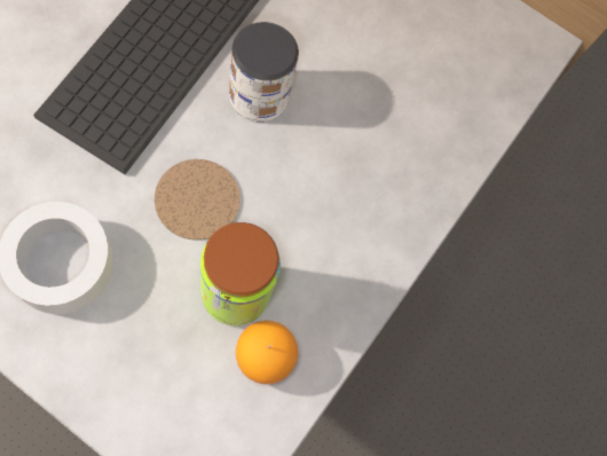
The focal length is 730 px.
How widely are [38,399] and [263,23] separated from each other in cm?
47.2

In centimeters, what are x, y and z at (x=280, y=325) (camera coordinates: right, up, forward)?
(-2.5, -10.3, 76.1)

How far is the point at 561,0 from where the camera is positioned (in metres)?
0.95

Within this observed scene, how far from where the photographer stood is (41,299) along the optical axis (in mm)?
738

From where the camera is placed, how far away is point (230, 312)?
72.8 centimetres

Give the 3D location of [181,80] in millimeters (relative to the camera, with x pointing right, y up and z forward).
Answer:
(-148, 178, 869)

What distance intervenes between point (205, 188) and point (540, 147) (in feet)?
4.58

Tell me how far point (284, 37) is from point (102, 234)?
0.29m

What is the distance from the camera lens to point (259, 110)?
850mm

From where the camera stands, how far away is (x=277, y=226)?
2.775 feet

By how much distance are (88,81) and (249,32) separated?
8.25 inches

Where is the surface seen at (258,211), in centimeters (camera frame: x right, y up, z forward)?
(-5.3, 1.9, 84.8)

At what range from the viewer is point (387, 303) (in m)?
0.83

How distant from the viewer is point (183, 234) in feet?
2.70

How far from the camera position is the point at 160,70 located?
870mm

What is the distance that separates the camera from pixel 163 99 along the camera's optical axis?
85.9 cm
